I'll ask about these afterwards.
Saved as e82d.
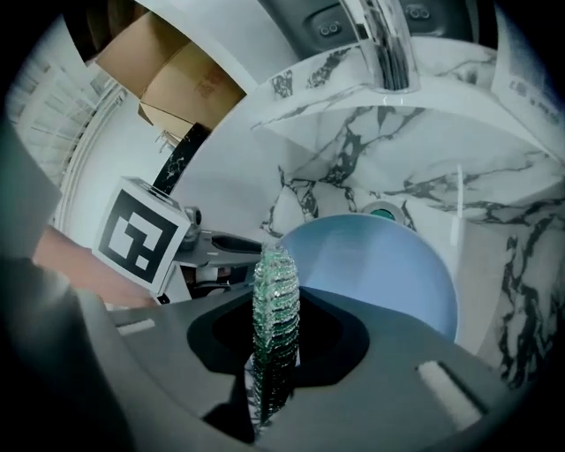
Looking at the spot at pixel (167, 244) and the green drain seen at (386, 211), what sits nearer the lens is the spot at pixel (167, 244).
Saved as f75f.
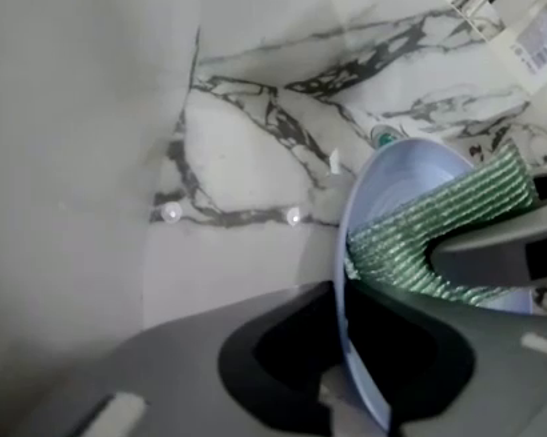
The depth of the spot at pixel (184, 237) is 4.4 inches.
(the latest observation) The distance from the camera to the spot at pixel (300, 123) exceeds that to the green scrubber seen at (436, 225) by 2.8 inches.
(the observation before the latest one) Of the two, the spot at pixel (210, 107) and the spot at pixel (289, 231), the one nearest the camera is the spot at pixel (289, 231).
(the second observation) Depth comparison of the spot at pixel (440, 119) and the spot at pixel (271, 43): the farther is the spot at pixel (440, 119).
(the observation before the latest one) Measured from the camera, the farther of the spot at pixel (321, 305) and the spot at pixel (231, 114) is the spot at pixel (231, 114).
